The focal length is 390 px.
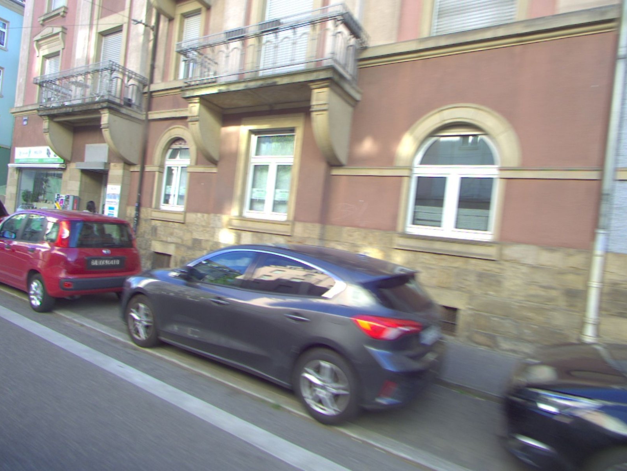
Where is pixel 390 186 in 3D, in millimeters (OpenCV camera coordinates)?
(1443, -887, 7291)

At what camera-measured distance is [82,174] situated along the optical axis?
12.7m

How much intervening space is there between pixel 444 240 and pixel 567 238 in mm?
1771

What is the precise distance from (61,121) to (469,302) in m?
12.8

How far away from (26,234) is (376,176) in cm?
616

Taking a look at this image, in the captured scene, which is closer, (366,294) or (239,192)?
(366,294)

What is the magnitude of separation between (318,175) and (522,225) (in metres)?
3.78

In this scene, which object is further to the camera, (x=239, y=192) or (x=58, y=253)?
(x=239, y=192)

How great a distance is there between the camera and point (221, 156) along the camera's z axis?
9.33 m

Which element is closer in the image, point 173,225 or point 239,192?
point 239,192

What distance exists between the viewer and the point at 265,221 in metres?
8.43

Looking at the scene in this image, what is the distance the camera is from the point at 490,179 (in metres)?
6.63

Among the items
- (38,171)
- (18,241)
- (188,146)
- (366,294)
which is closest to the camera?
(366,294)

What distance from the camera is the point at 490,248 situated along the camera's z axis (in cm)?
628

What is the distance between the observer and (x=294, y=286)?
3800 mm

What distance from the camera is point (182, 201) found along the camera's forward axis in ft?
36.2

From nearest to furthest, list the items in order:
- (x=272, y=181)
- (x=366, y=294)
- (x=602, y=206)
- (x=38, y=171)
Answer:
(x=366, y=294)
(x=602, y=206)
(x=272, y=181)
(x=38, y=171)

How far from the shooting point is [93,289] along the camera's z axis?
6.06 metres

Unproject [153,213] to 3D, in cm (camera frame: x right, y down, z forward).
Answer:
(-449, -59, 1086)

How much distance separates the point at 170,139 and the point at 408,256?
740 centimetres

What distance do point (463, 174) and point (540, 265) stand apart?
76.5 inches

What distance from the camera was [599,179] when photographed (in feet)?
18.5

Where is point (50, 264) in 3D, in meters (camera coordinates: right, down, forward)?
(-3.94, 0.42, 5.78)
